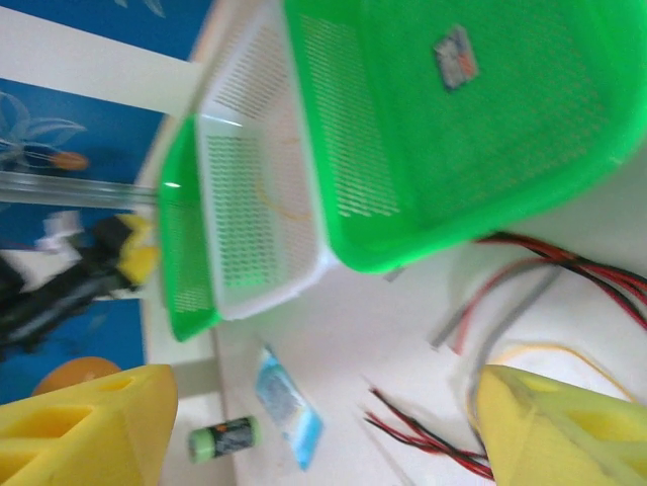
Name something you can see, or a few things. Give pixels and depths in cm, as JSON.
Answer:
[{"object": "green cylinder", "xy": [224, 438], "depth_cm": 63.4}]

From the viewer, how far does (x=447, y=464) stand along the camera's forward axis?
0.375m

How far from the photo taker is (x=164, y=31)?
55.6 cm

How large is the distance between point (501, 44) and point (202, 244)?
2.196 ft

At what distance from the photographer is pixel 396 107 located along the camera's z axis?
0.430 meters

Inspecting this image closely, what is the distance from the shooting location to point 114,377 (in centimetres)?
8.4

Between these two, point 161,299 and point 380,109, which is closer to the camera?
point 380,109

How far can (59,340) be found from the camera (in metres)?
0.720

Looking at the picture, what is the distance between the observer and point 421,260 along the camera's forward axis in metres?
0.406

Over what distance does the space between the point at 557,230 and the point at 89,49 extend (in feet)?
2.051

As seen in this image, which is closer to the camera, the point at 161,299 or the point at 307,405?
the point at 307,405

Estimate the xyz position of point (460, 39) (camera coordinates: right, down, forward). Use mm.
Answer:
(129, -189, 367)

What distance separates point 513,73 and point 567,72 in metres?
0.044

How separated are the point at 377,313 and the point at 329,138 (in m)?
0.201

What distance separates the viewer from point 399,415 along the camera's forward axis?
41.8 centimetres

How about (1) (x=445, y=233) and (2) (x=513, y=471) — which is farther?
(1) (x=445, y=233)

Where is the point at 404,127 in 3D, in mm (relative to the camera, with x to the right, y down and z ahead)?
(88, -123, 421)

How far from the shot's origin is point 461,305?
1.205 feet
